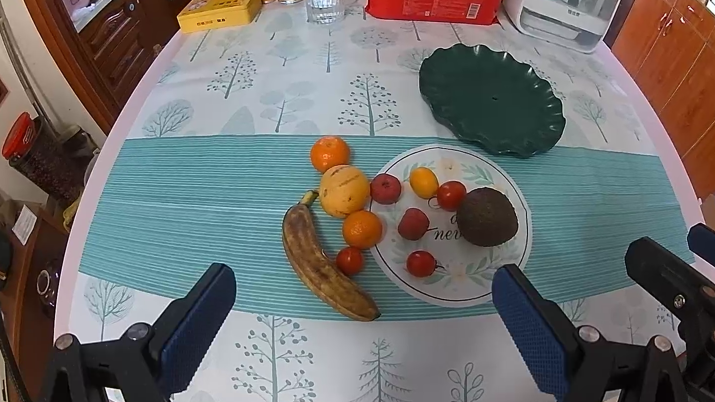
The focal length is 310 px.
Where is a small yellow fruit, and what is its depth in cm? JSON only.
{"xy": [425, 184], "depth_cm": 32.9}
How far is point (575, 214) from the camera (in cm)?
33.5
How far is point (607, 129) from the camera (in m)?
0.423
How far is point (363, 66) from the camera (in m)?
0.476
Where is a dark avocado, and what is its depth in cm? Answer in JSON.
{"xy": [486, 214], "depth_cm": 28.6}
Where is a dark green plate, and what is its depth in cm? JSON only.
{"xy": [491, 98], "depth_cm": 43.3}
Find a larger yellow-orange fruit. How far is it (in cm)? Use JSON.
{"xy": [343, 191], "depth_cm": 29.8}
